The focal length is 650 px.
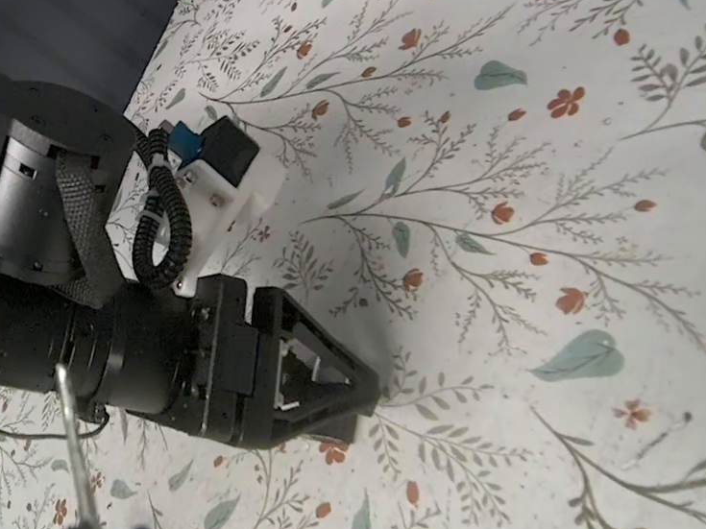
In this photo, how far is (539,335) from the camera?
33.4 centimetres

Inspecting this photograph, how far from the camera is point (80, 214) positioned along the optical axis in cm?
21.8

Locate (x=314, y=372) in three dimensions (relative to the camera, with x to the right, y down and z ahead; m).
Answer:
(-0.024, 0.054, 0.373)

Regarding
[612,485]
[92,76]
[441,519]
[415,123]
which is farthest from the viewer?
[92,76]

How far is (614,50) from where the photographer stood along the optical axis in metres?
0.372

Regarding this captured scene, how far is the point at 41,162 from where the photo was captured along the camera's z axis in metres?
0.203

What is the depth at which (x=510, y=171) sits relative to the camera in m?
0.377

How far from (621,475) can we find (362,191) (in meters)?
0.198

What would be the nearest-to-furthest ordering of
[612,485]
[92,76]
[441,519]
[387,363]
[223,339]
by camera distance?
[223,339] → [612,485] → [441,519] → [387,363] → [92,76]

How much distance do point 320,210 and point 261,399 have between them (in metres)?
0.182

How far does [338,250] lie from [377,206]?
0.033 metres

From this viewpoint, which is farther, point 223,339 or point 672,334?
point 672,334

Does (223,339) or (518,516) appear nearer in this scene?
(223,339)

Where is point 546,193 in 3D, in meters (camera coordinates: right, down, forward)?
(0.084, -0.034, 0.360)

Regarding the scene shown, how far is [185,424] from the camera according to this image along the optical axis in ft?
0.949

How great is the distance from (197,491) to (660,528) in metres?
0.234

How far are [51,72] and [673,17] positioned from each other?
23.68 inches

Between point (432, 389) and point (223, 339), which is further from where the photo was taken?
point (432, 389)

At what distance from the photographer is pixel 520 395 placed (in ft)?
1.073

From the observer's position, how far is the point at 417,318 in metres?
0.372

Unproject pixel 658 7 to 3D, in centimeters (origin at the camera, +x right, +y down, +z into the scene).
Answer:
(13.5, -11.7, 36.9)

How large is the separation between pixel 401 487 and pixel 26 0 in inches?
24.93

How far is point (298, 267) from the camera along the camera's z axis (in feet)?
1.438
